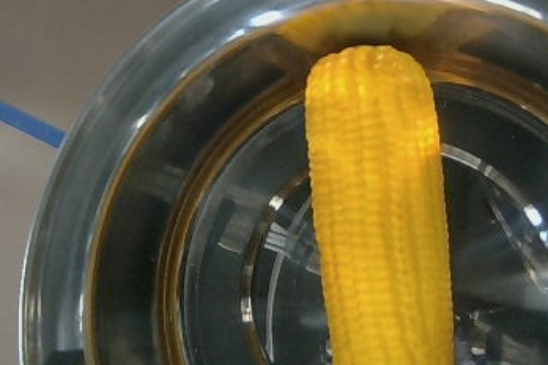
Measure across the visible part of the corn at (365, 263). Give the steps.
Real size ≈ 4.5 cm
Edges: (322, 267), (447, 257)
Size in the image = sqrt((447 - 322)^2 + (267 - 257)^2) = 125 px
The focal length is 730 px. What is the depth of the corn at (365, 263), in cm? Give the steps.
Depth = focal length * real size / size in the image = 730 * 4.5 / 125 = 26.3 cm
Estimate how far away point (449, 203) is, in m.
0.309
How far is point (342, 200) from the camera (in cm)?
26.3
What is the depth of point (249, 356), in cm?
30.7
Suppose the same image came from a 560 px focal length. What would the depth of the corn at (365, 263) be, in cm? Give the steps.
Depth = focal length * real size / size in the image = 560 * 4.5 / 125 = 20.2 cm
